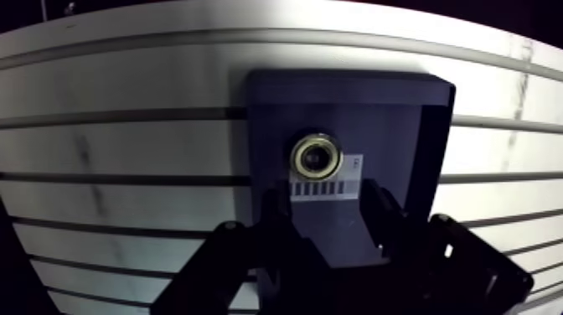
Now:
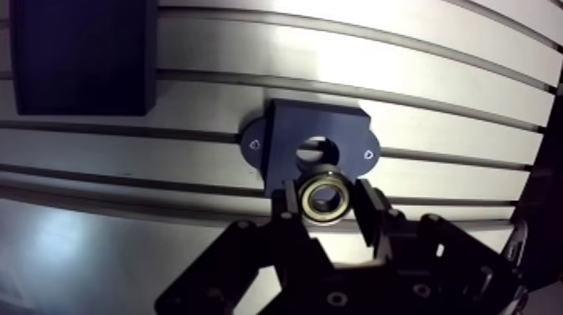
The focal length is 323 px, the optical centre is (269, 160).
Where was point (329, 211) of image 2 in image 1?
moved
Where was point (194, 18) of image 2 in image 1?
hidden
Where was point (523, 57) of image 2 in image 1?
out of view
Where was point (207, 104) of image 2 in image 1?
hidden
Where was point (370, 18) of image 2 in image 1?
[533, 207]
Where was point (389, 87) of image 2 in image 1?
[529, 244]
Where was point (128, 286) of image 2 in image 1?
out of view
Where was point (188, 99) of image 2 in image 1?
hidden
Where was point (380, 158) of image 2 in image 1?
hidden
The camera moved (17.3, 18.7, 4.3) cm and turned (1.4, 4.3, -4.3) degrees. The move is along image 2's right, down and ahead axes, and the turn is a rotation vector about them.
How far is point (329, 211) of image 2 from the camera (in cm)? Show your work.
In image 1: it moved, so can't triangulate
Estimated depth ≈ 17.8 cm
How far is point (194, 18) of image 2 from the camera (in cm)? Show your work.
In image 1: hidden, so can't triangulate
Estimated depth ≈ 22.3 cm
